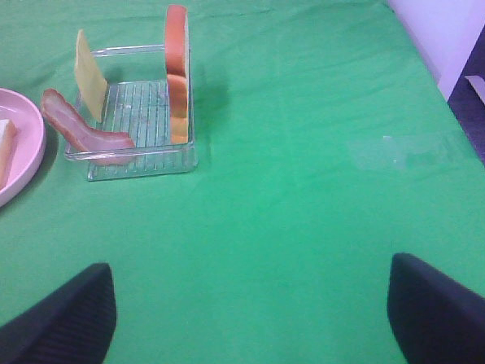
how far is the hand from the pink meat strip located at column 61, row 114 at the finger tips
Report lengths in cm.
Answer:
~36.6 centimeters.
